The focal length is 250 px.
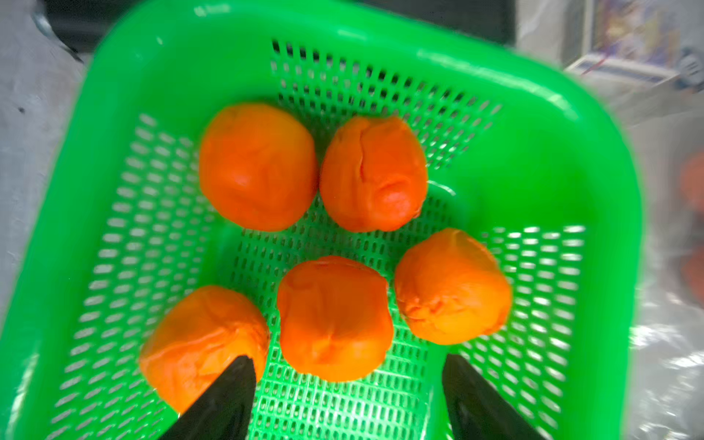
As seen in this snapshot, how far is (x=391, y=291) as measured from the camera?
19.8 cm

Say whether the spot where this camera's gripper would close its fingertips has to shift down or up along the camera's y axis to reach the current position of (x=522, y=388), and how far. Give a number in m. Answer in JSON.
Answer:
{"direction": "down", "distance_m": 0.039}

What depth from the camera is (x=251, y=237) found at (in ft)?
0.655

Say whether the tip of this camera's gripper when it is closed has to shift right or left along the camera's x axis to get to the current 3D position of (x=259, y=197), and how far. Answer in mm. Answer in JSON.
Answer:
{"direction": "left", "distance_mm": 50}

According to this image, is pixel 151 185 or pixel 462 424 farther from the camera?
pixel 151 185

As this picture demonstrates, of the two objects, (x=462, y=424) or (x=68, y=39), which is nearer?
(x=462, y=424)

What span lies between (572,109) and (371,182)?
10.2 cm

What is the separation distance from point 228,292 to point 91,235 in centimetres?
7.2

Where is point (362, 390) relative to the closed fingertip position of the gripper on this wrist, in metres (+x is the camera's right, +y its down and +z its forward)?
(0.011, 0.074, 0.101)

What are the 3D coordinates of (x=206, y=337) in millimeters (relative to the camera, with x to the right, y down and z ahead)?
(-77, 58, 133)

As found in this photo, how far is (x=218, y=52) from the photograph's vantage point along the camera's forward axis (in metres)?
0.124

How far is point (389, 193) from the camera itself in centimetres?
13.7

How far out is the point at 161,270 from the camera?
15.3 centimetres

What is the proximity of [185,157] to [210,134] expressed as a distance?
28 mm

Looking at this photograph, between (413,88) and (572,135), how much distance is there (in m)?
0.083

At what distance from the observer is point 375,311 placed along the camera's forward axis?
135 millimetres

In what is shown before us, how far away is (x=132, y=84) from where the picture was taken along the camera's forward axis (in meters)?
0.113

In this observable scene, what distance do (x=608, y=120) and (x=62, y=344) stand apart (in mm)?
273

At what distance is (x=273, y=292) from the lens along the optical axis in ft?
0.639

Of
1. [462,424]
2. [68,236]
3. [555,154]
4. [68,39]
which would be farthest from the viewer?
[68,39]

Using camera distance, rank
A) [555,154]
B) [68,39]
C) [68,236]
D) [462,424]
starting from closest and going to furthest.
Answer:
[462,424], [68,236], [555,154], [68,39]

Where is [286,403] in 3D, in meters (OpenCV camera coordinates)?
(-0.048, 0.132, 0.192)

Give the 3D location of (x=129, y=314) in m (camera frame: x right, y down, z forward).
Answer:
(-0.123, 0.048, 0.138)

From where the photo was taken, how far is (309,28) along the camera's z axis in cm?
11.1

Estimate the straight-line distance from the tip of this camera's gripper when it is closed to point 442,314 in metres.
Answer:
0.077

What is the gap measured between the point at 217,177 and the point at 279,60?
0.067 meters
